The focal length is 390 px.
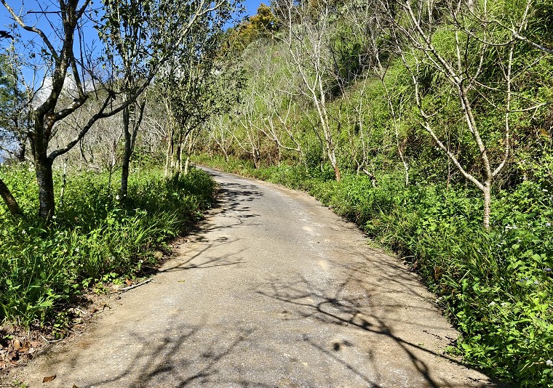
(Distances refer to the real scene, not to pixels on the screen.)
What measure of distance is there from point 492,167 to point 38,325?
779cm

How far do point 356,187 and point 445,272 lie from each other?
18.8 feet

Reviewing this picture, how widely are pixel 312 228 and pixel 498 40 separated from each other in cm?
584

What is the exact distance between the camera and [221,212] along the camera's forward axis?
34.5 ft

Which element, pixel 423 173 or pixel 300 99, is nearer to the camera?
pixel 423 173

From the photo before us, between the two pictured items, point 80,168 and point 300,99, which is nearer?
point 80,168

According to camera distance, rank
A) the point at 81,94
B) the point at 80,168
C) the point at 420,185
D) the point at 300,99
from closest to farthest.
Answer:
the point at 81,94 → the point at 420,185 → the point at 80,168 → the point at 300,99

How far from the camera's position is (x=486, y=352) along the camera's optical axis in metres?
3.53

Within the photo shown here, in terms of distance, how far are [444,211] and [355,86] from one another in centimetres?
1206

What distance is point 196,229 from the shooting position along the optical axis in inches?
336

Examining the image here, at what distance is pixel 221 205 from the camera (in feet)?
37.6

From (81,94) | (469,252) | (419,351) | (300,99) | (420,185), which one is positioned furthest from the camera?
(300,99)

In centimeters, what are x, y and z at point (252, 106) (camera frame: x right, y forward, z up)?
(-149, 2369, 538)

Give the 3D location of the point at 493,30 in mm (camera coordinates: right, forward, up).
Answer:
(4854, 8642, 3652)

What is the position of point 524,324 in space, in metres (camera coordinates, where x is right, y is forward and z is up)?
(2.13, 3.33, -1.12)

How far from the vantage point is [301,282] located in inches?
216

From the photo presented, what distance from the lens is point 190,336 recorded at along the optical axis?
12.8 ft

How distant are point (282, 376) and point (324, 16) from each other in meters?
12.4

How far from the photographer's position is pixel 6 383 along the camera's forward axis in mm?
3108

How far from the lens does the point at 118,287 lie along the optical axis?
5155 millimetres

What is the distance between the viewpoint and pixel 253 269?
592 centimetres

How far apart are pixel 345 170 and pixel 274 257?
7.89 metres

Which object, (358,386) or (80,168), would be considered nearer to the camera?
(358,386)
